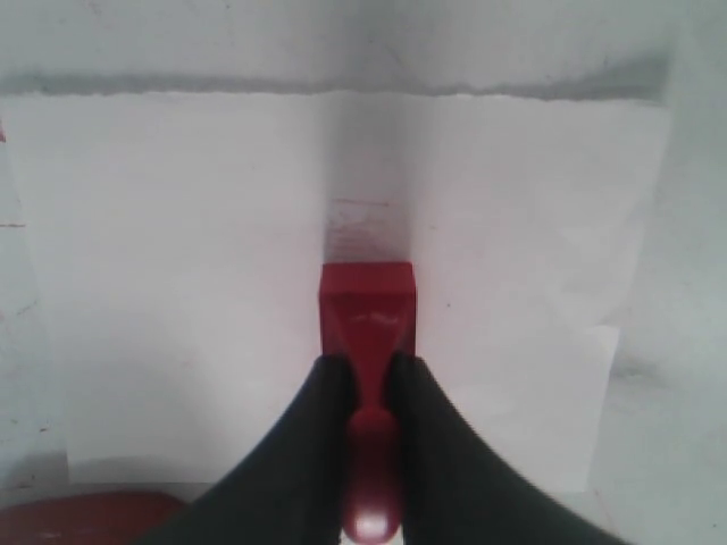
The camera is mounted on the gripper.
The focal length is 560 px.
Which is nearer in depth, pixel (x=536, y=416) or pixel (x=127, y=63)?
Answer:
Pixel (x=127, y=63).
distance from camera to pixel (x=22, y=221)?
Answer:
About 11.8 centimetres.
depth of pixel (x=609, y=105)
Answer:
About 11.1 centimetres.
